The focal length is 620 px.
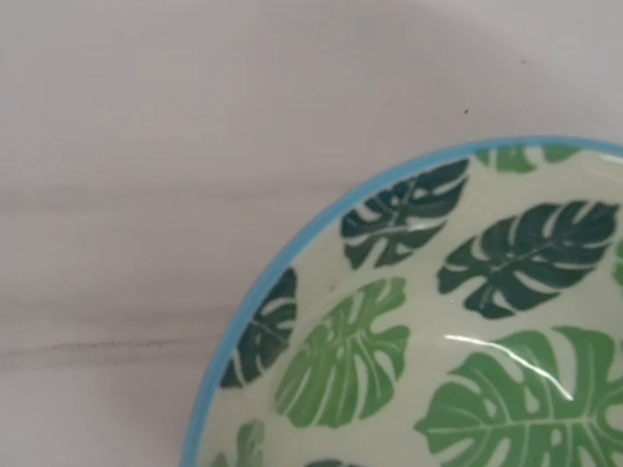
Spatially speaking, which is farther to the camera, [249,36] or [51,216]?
[249,36]

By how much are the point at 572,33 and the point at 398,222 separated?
0.123 meters

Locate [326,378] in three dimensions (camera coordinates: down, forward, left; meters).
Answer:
(0.029, 0.133, -0.002)

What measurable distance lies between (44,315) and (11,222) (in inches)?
0.97

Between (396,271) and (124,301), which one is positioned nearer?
(396,271)

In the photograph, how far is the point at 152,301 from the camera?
0.506 ft

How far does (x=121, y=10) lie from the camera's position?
0.170 m

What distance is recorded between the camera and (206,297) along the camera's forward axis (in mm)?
159

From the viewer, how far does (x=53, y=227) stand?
0.495ft

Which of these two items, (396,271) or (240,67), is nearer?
(396,271)

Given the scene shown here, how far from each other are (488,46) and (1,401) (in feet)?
0.543

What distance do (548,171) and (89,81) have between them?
0.113 metres

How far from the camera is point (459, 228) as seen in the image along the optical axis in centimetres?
12.4

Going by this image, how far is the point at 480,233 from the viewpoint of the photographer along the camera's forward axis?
126 mm

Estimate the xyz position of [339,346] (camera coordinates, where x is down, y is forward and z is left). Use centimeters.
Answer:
(2.2, 13.3, -0.5)

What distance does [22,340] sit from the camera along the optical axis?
143 mm

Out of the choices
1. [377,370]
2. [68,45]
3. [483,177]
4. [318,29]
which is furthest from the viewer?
[318,29]

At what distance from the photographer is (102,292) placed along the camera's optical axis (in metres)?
0.151

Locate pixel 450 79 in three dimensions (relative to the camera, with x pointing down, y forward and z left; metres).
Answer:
(-0.041, 0.193, -0.038)

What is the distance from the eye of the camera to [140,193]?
16.0cm

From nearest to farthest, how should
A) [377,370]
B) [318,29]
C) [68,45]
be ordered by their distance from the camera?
[377,370]
[68,45]
[318,29]
